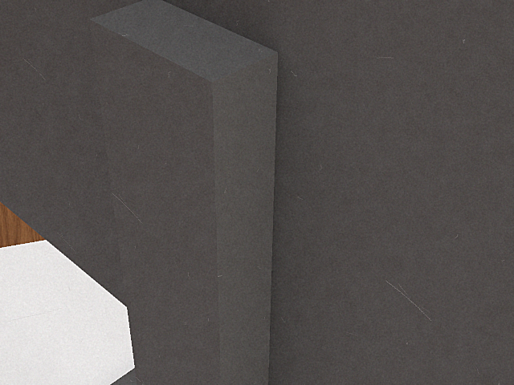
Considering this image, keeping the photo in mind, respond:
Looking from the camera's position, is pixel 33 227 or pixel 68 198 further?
pixel 33 227

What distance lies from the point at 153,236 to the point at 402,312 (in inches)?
3.49

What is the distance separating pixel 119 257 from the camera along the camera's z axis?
355 millimetres

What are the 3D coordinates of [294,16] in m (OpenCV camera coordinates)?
(0.010, -0.048, 0.206)

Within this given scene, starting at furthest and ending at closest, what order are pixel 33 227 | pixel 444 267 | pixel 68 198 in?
pixel 33 227 > pixel 68 198 > pixel 444 267

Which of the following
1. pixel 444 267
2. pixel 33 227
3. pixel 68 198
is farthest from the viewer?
pixel 33 227

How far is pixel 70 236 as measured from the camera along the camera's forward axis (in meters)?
0.39

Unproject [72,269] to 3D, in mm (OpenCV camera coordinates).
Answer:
(-133, 55, 553)

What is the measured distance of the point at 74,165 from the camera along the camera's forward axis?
34.7 cm

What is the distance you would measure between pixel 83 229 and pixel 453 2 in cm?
24.6

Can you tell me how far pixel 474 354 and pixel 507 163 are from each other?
63 mm

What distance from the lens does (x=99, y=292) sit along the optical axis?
534 mm

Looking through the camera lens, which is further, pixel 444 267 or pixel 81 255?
pixel 81 255

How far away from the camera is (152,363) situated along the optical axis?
31.0cm

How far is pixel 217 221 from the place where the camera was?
9.02 inches

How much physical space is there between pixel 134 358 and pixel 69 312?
0.21m

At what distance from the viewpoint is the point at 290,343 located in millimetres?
279

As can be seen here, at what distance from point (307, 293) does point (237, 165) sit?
5.8cm

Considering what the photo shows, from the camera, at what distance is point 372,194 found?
0.703 ft

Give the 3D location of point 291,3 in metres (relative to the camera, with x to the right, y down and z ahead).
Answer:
(0.009, -0.051, 0.205)

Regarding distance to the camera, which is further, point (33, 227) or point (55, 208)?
point (33, 227)

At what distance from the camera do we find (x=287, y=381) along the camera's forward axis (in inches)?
11.52

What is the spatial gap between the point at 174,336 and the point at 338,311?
0.07 m
